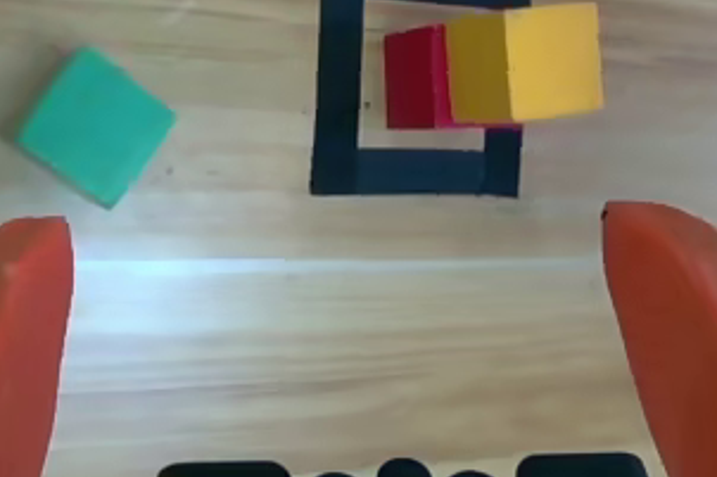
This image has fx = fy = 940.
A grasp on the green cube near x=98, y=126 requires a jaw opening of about 4.1 centimetres.
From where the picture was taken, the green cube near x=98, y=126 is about 31.2 centimetres away.
